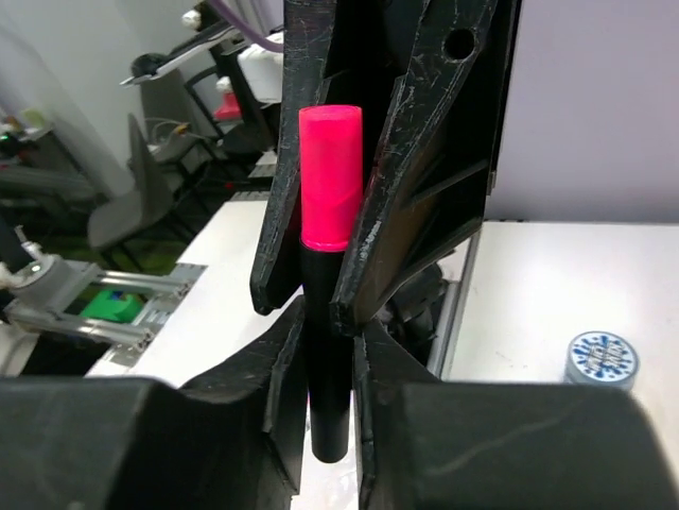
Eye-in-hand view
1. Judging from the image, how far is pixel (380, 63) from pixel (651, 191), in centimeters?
65.8 centimeters
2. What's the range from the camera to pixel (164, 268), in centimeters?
236.6 centimeters
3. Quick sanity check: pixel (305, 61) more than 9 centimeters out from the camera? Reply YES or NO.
YES
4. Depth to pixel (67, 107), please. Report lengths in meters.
2.384 meters
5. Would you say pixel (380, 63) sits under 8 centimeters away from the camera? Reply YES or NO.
NO
